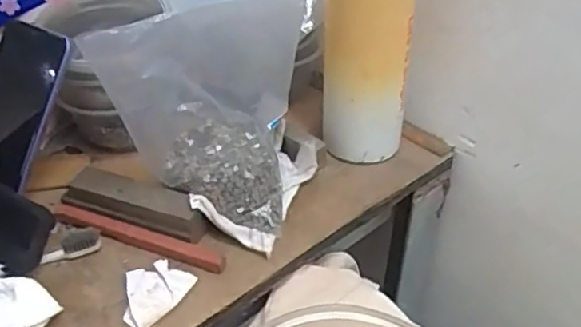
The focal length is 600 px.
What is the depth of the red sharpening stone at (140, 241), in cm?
45.0
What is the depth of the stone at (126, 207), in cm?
46.3
